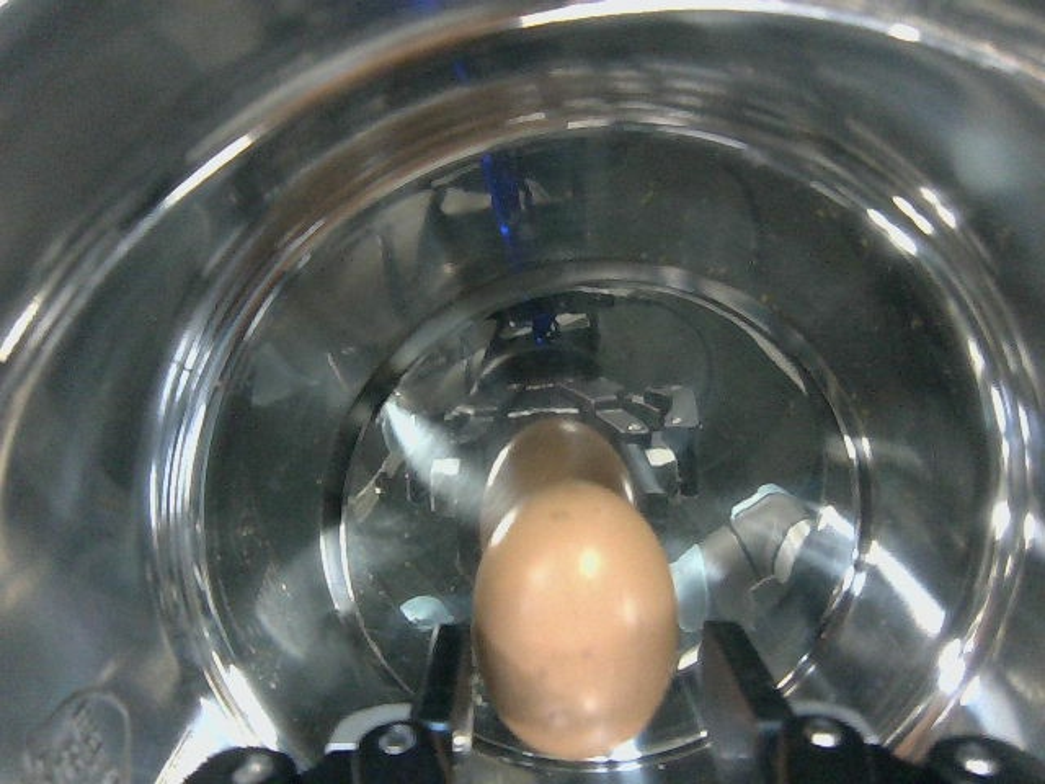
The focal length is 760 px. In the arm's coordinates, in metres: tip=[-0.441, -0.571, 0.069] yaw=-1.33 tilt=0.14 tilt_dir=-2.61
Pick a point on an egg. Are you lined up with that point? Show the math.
Egg: at (575, 613)
Going straight down, the gripper lands at: (585, 665)
Offset right in the image ≈ -0.005 m
Offset up in the image ≈ 0.027 m
Image right, in the arm's axes = (cos(yaw), sin(yaw)) = (cos(-1.33), sin(-1.33)) = (0.238, -0.971)
Image up, in the arm's axes = (-sin(yaw), cos(yaw)) = (0.971, 0.238)
Move = offset right × image right + offset up × image up = -0.005 × (0.238, -0.971) + 0.027 × (0.971, 0.238) = (0.025, 0.011) m
Target = tip + move = (-0.441, -0.571) + (0.025, 0.011) = (-0.416, -0.560) m
Distance to move = √(0.025² + 0.011²) = 0.027 m
Lined up (within 0.02 m)? 0.027 ≥ 0.02, so no
